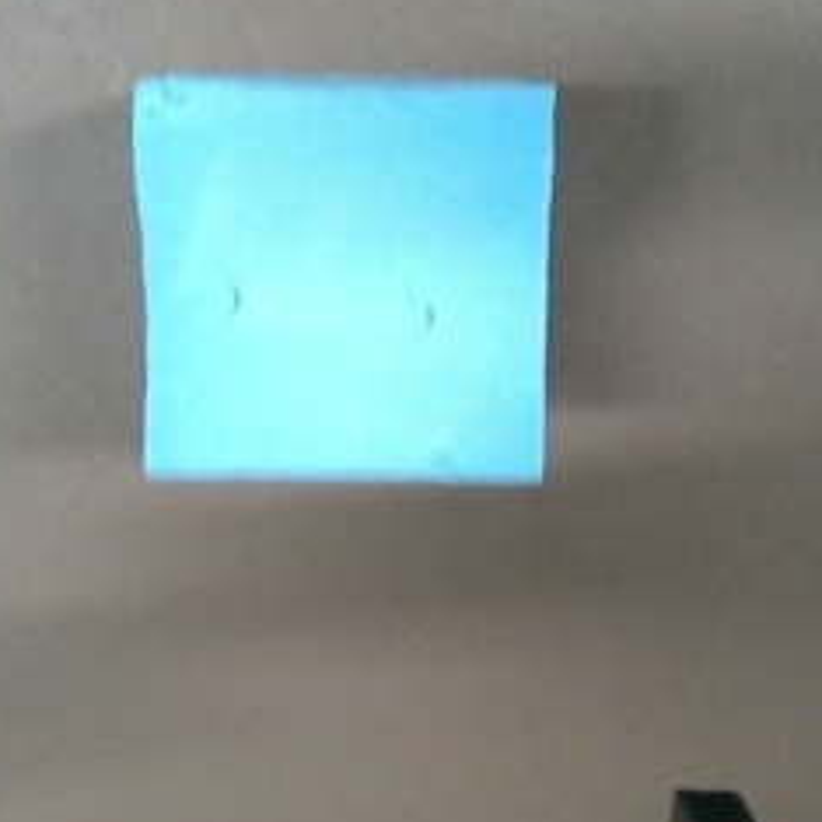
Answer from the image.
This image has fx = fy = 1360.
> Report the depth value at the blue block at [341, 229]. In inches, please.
It's 7.7 in away.
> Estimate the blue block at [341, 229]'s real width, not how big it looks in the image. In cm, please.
Probably around 5.8 cm.
